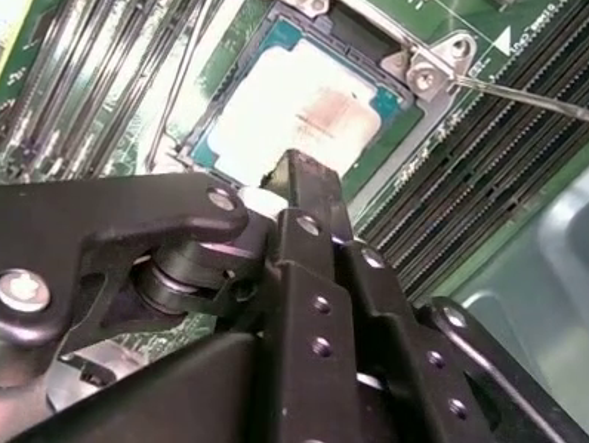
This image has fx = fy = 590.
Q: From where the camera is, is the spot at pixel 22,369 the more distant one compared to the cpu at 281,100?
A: Nope.
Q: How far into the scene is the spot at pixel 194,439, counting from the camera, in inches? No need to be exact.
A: Approx. 3 in.
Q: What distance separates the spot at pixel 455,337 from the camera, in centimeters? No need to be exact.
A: Approx. 12 cm.
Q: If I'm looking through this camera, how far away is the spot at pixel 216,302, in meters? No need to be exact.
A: Approx. 0.12 m.
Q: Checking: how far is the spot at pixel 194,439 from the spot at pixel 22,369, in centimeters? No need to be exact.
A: Approx. 2 cm.
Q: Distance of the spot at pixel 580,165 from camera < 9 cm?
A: Nope.
